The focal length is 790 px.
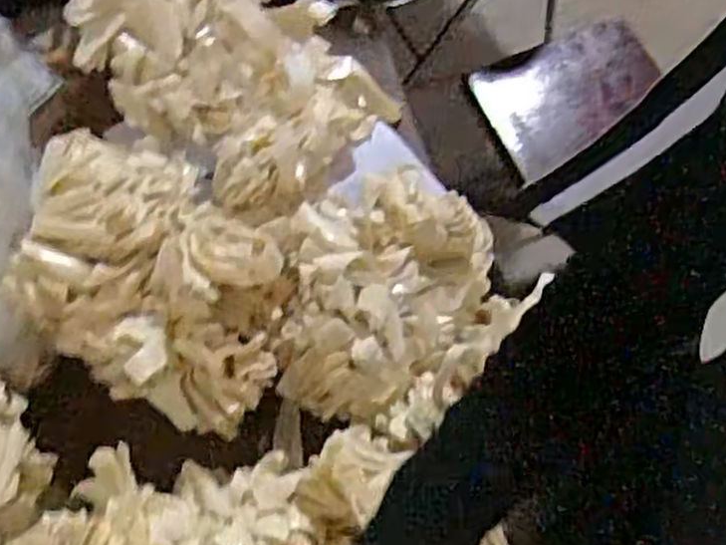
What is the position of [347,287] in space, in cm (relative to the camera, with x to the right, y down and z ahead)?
(-1.4, 1.3, 68.3)

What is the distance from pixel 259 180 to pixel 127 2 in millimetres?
272

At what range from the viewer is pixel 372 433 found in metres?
0.68

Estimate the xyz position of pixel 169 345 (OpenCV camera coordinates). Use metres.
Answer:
(-0.168, 0.063, 0.699)

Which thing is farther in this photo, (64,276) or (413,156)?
(413,156)

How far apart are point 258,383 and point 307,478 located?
0.10 metres

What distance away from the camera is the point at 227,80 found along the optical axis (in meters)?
0.86

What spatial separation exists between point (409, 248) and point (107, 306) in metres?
0.27

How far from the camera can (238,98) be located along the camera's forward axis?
2.812ft

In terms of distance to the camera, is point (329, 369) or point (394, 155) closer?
point (329, 369)

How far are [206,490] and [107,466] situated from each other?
0.304 feet

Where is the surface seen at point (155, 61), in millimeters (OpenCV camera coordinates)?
(-215, -220, 822)

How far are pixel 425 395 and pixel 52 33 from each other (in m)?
0.60

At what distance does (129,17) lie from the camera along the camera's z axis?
823 millimetres

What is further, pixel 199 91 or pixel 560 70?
pixel 560 70

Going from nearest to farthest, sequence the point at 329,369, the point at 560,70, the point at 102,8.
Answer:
the point at 329,369 → the point at 102,8 → the point at 560,70

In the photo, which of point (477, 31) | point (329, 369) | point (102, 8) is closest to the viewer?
point (329, 369)

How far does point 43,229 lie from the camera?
2.269ft

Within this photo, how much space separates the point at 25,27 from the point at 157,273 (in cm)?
36.7

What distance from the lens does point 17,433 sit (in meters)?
0.67

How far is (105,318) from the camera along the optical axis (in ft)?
2.30

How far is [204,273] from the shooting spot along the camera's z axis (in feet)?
2.19

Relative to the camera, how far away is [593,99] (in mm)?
1200
